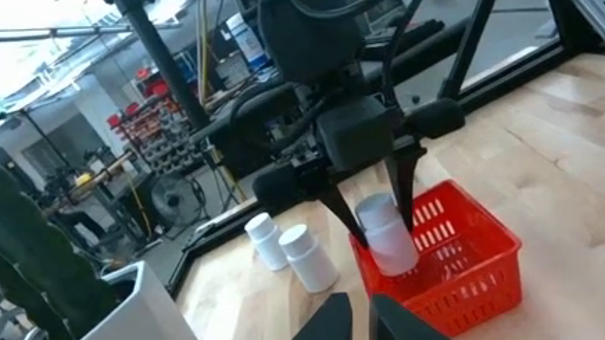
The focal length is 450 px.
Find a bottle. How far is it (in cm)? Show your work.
Location: (390, 242)
Edge pixels: (368, 197), (405, 273)
Apparent size = sqrt((405 - 368)**2 + (273 - 197)**2) = 85 px
Actual size ~ 7.8 cm
Depth = focal length * actual size / apparent size = 450 * 7.8 / 85 = 41.3 cm
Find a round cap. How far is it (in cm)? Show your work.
Location: (375, 210)
Edge pixels: (358, 218), (394, 204)
Apparent size = sqrt((394 - 358)**2 + (218 - 204)**2) = 39 px
Actual size ~ 3.5 cm
Depth = focal length * actual size / apparent size = 450 * 3.5 / 39 = 40.4 cm
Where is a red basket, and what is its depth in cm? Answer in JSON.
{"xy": [458, 290], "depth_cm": 32.1}
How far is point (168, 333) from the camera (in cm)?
40.4
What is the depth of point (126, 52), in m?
3.818
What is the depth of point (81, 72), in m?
3.831
